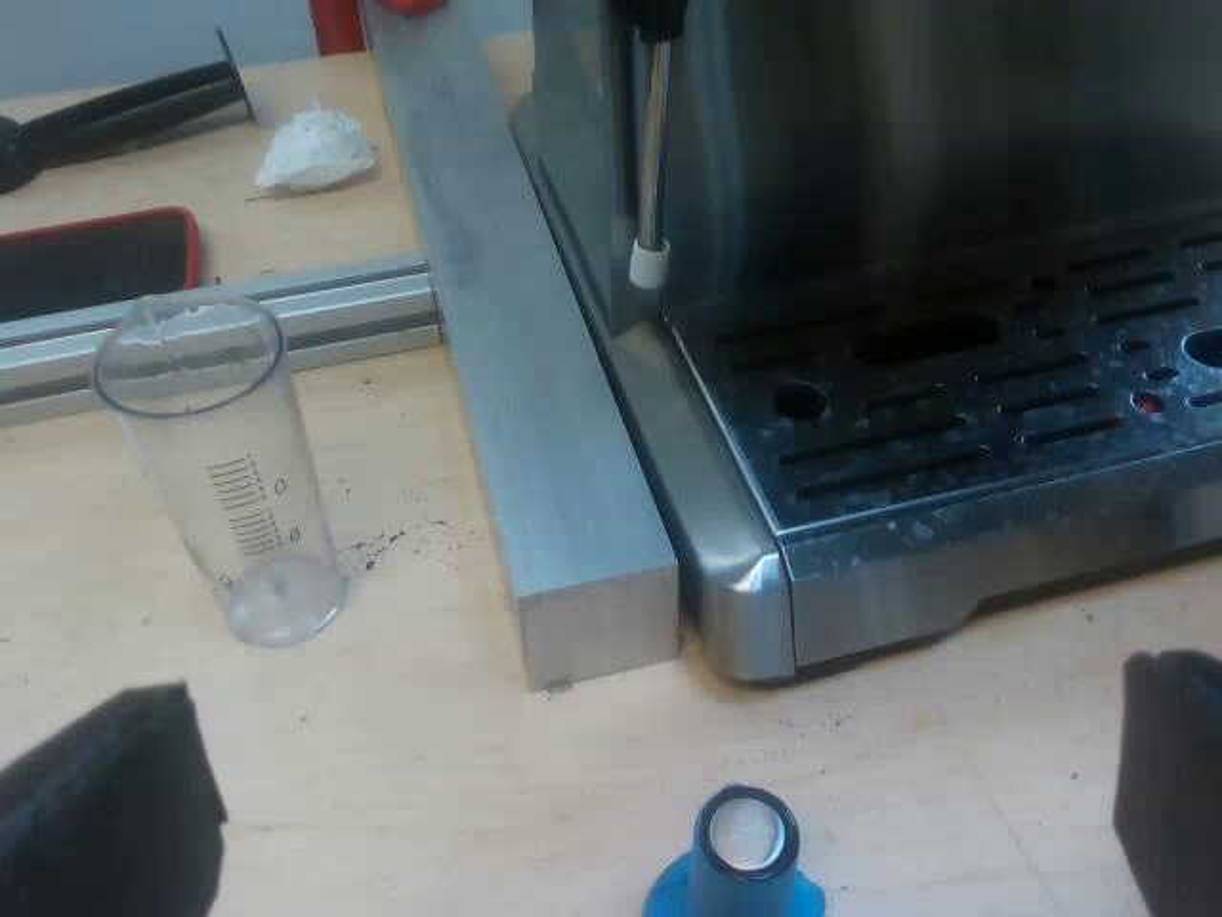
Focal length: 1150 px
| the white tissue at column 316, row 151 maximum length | 5cm. |
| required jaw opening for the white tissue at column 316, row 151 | 3cm. |
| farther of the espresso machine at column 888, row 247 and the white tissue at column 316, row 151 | The white tissue. |
